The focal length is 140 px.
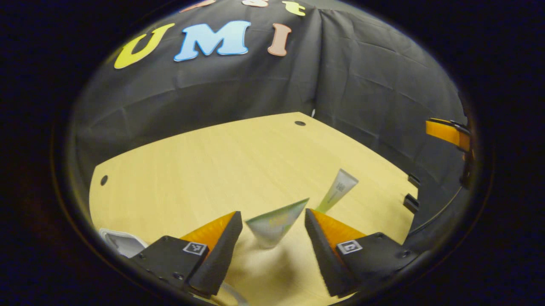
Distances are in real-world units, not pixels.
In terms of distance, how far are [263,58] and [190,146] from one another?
73.9 centimetres

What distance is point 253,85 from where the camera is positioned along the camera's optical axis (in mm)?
743

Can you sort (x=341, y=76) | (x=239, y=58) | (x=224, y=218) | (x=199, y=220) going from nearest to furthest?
(x=224, y=218), (x=199, y=220), (x=239, y=58), (x=341, y=76)

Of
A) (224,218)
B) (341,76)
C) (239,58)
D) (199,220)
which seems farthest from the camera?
(341,76)

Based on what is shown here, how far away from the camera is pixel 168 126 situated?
58.2cm

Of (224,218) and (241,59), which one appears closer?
(224,218)

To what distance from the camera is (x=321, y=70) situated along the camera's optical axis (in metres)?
0.85

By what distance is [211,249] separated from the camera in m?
0.06

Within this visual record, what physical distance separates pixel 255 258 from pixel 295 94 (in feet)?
3.63

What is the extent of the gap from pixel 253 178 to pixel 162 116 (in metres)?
0.65

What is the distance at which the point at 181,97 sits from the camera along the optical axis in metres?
0.55

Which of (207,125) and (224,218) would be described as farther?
(207,125)

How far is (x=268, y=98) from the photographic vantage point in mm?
861

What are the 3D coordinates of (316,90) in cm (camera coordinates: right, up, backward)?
(38.2, 64.6, -101.2)

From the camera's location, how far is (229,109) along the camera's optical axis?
758 mm

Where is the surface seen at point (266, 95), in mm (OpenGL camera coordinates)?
(-39, 462, -841)

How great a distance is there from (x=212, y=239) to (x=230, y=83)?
2.708 ft

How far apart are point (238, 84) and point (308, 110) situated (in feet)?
2.26

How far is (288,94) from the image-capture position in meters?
0.93

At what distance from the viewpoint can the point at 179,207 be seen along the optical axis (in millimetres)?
232

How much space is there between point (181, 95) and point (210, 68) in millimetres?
230

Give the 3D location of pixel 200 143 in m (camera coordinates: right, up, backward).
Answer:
(-0.261, 0.051, -0.442)

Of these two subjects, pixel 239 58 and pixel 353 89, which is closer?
pixel 239 58
